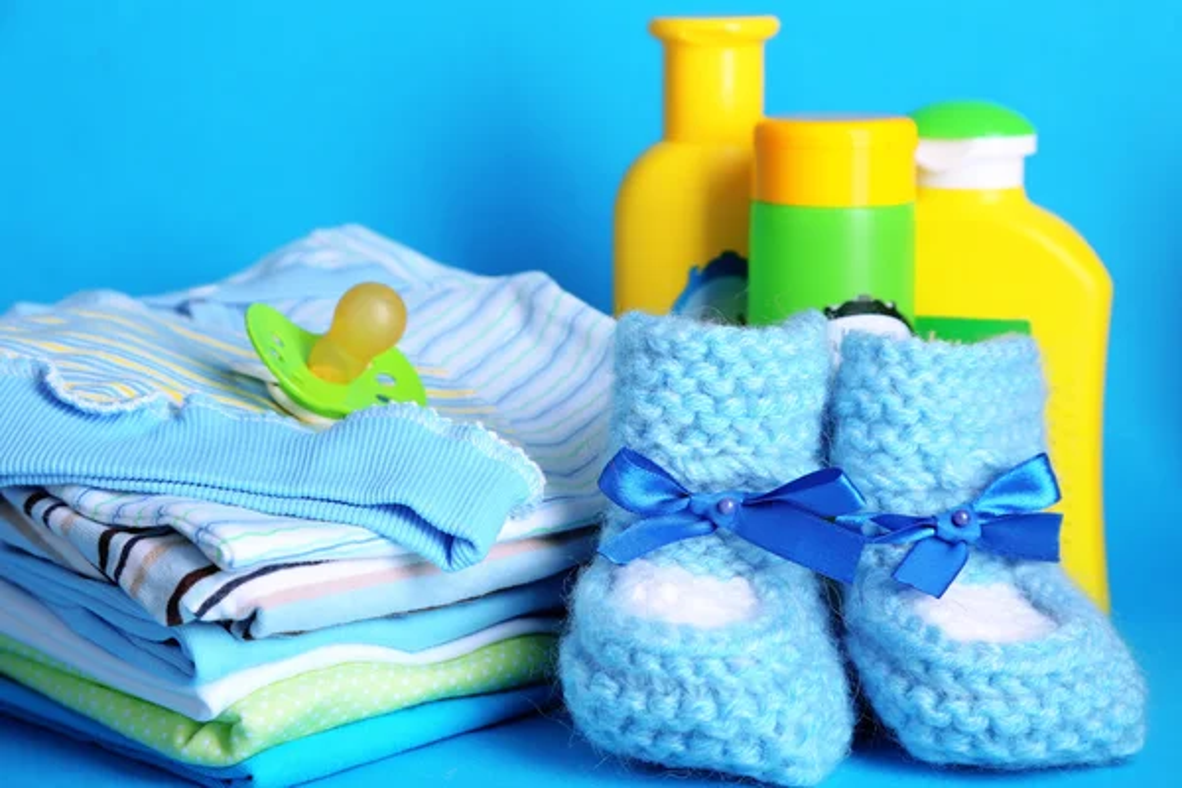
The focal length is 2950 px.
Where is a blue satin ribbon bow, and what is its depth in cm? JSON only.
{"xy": [735, 515], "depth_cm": 72.9}
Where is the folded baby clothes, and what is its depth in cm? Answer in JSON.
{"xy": [282, 532], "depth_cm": 71.3}
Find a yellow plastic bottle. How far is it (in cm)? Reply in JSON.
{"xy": [1017, 292], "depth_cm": 84.0}
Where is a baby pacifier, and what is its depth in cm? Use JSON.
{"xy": [337, 355], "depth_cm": 82.8}
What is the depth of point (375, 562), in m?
0.734
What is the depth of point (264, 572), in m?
0.709
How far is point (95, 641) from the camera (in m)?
0.749
